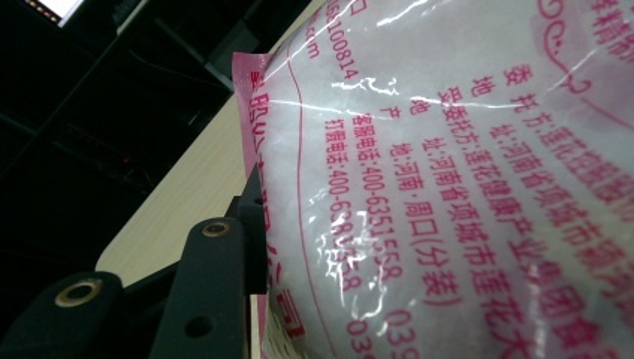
<question>Checking: how far is the spot at pixel (168,59) from the bag @ (462,171)? Answer in a sentence.</question>
<answer>The Euclidean distance from the spot at pixel (168,59) to the bag @ (462,171) measures 1.613 meters.</answer>
<question>What's the camera-distance offset of the spot at pixel (168,59) beyond the spot at pixel (434,141)? Answer in a sentence.</question>
<answer>The depth of the spot at pixel (168,59) exceeds that of the spot at pixel (434,141) by 1.350 meters.</answer>
<question>Where along the depth axis is the bag @ (462,171), counting from the camera? Answer in a sentence.</question>
<answer>The distance between the lens and the bag @ (462,171) is 0.073 meters.</answer>
<question>What distance separates the spot at pixel (103,234) from the camera? Answer in a sentence.</question>
<answer>The spot at pixel (103,234) appears at a camera distance of 1.294 meters.</answer>
<question>Which is the more faraway one, the spot at pixel (543,132) or the spot at pixel (103,235)? Answer in a sentence.</question>
<answer>Out of the spot at pixel (543,132) and the spot at pixel (103,235), the one further from the camera is the spot at pixel (103,235).</answer>
<question>Estimate how far the spot at pixel (408,205) lies from the spot at pixel (543,132) in the physical scene. Answer in a sentence.</question>
<answer>The estimated distance from the spot at pixel (408,205) to the spot at pixel (543,132) is 0.036 meters.</answer>
<question>I want to know how far the spot at pixel (408,205) is from the camera. Answer in a sentence.</question>
<answer>The z-distance from the camera to the spot at pixel (408,205) is 0.071 meters.</answer>
